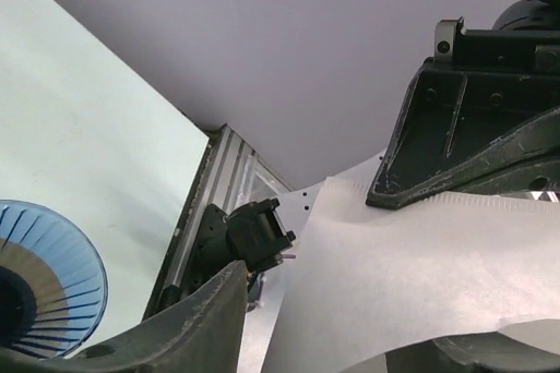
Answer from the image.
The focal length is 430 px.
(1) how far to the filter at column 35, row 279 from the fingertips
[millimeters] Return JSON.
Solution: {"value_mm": 228}
